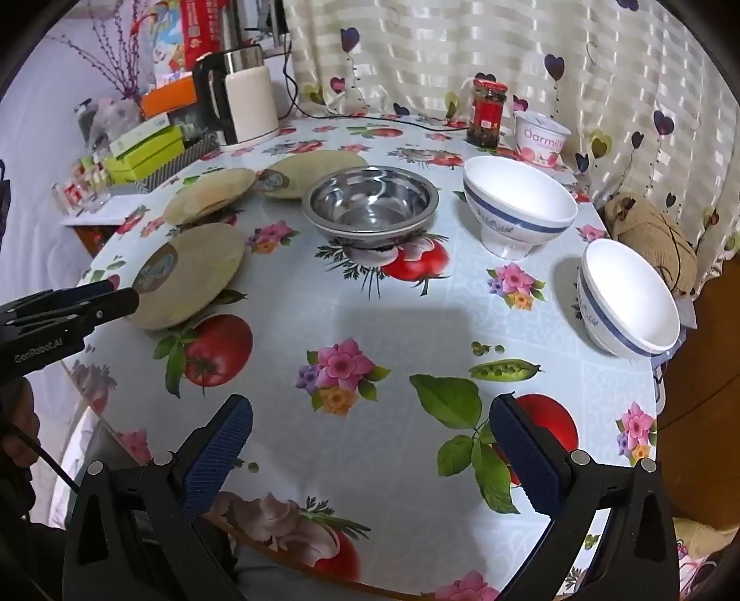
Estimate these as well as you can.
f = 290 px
the surface at (350, 473) z-depth (cm) ... 15
distance from camera to the surface at (147, 393) (cm) ... 18
true distance the surface at (434, 109) to the surface at (166, 272) (cm) ... 63
lens-to-surface at (298, 420) distance (cm) ... 17
the surface at (434, 109) behind the surface at (166, 272) (depth) (cm) ... 27
the surface at (527, 209) depth (from camera) (cm) ... 24
range to the surface at (563, 125) (cm) ... 40
